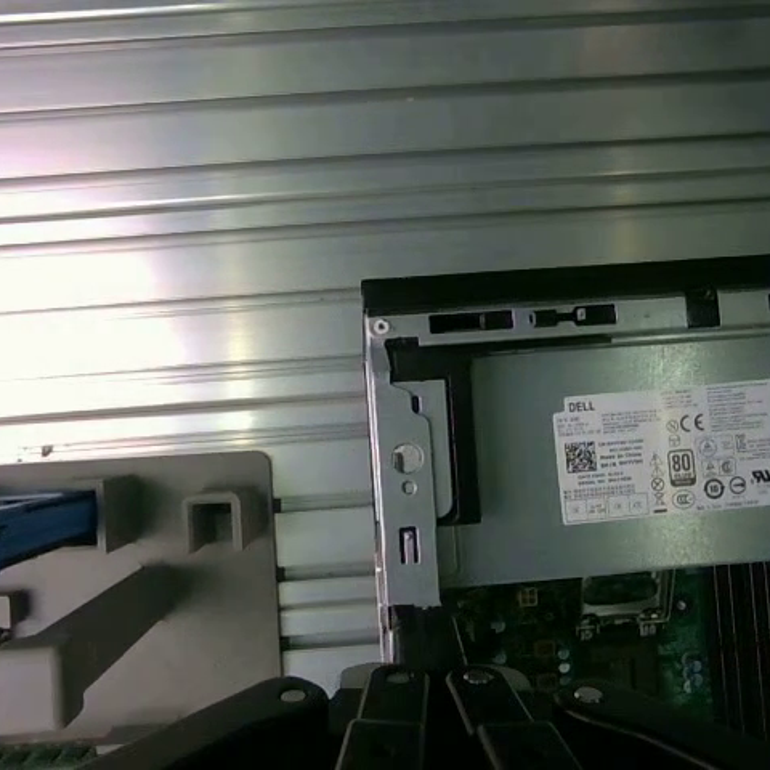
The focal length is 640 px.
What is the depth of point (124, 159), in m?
0.374
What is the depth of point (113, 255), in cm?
37.1
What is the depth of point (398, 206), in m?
0.376
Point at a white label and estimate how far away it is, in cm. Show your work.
Pixel: (688, 449)
Opposite edges: (664, 391), (675, 512)
Size in the image = √((675 - 664)² + (512 - 391)²) = 121 px
Real size ≈ 4.1 cm
Depth = focal length · real size / size in the image = 640 · 4.1 / 121 = 21.7 cm
